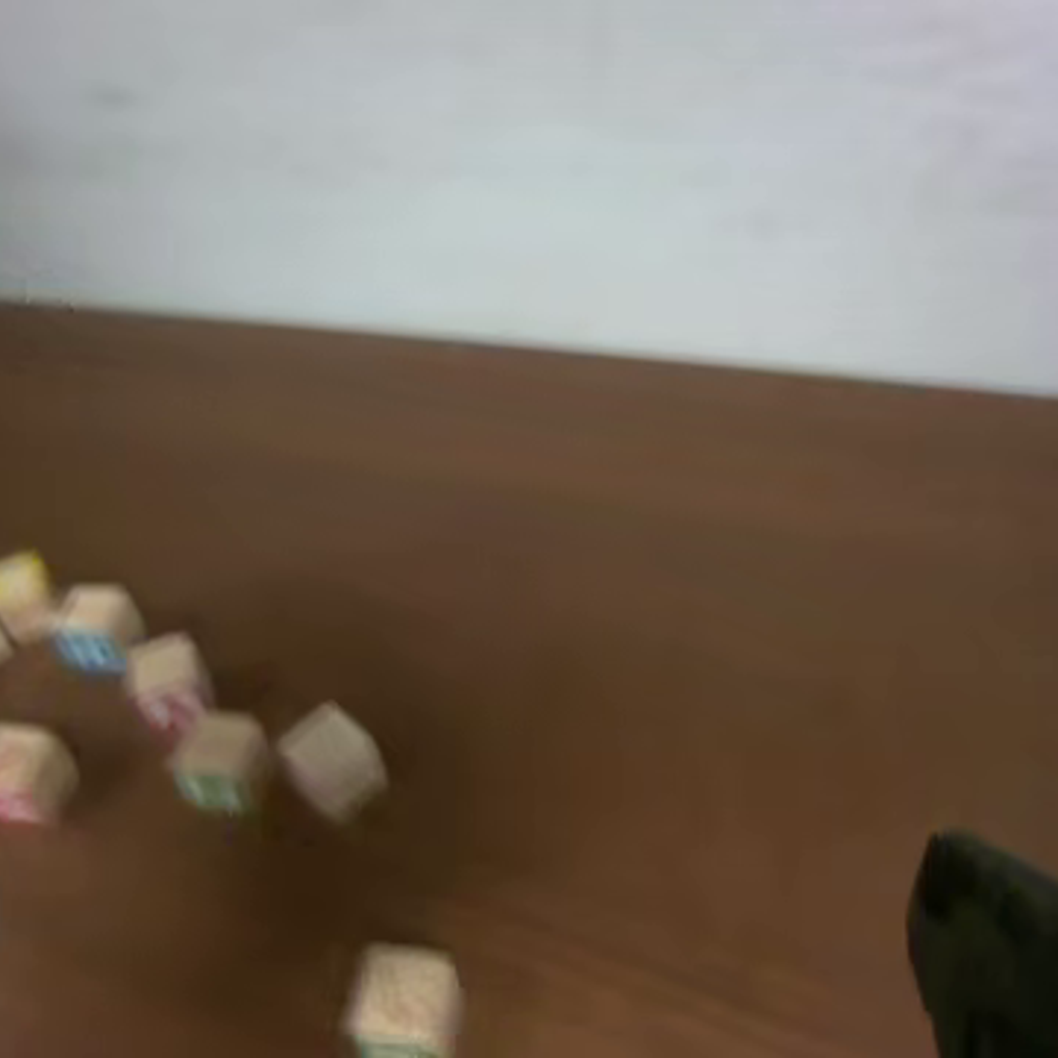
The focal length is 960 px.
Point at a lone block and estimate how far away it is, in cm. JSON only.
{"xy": [395, 997], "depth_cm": 32.9}
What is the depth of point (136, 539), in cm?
57.8
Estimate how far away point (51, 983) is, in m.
0.38
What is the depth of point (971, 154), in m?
0.50
